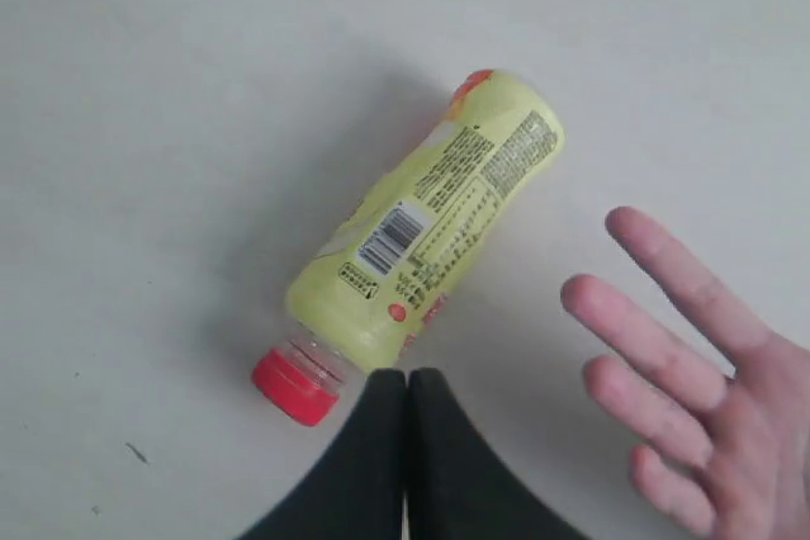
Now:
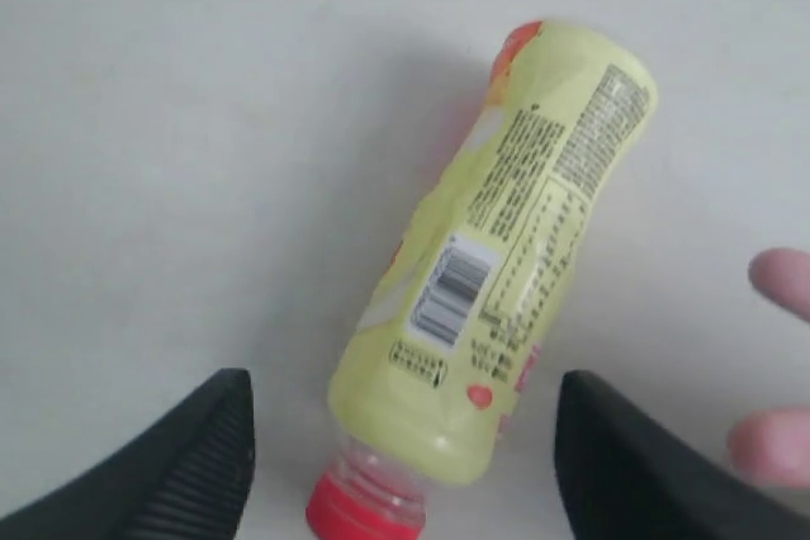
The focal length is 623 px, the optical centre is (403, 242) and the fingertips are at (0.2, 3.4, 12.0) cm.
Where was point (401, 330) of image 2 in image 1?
[351, 256]
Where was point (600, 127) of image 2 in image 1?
[518, 151]
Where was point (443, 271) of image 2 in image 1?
[388, 223]
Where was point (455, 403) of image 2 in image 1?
[379, 313]
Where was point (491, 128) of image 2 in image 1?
[443, 135]
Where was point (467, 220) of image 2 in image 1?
[413, 193]
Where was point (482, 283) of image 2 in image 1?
[415, 237]
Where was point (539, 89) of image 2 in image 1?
[481, 115]
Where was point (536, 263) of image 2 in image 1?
[456, 232]
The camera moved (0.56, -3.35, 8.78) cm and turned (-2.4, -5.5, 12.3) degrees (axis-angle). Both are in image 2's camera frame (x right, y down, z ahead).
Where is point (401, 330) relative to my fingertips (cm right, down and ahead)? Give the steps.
Same point in image 1: (351, 256)
Lens distortion: small
Without the rotation = (351, 256) rotated by (2.4, 5.5, -12.3) degrees = (412, 234)
Shift in y = 234 - 330 = -96 px
Pixels from centre = 234 - 242 = -8 px
Depth = (focal length · move down - pixels from centre · move ahead) / shift = (623 · (-3.35) - (-8) · 8.78) / (-96) = (-2087.05 - (-70.24)) / (-96) = -2016.81 / (-96) = 21.0 cm
Right of the camera = (x - centre x) · depth / focal length = (401 - 403) · 21.0 / 623 = -0.1 cm
Down from the camera = (y - centre y) · depth / focal length = (330 - 242) · 21.0 / 623 = 3.0 cm
From the fingertips = (right, down, depth) - fingertips = (-0.1, 3.0, 21.0) - (0.2, 3.4, 12.0) = (-0.3, -0.4, 9.0) cm
Is that point where the fingertips would close? no
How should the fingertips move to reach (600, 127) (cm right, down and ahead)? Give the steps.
Same point in image 1: (518, 151)
Lens distortion: small
Without the rotation = (518, 151) rotated by (2.4, 5.5, -12.3) degrees = (556, 92)
Shift in x = 556 - 600 = -44 px
Pixels from centre = 556 - 403 = 153 px
Depth = (focal length · move right - pixels from centre · move ahead) / shift = (623 · 0.56 - 153 · 8.78) / (-44) = (348.88 - 1343.34) / (-44) = -994.46 / (-44) = 22.6 cm
Right of the camera = (x - centre x) · depth / focal length = (600 - 403) · 22.6 / 623 = 7.1 cm
Down from the camera = (y - centre y) · depth / focal length = (127 - 242) · 22.6 / 623 = -4.2 cm
From the fingertips = (right, down, depth) - fingertips = (7.1, -4.2, 22.6) - (0.2, 3.4, 12.0) = (6.9, -7.6, 10.6) cm
Is that point where the fingertips would close? no
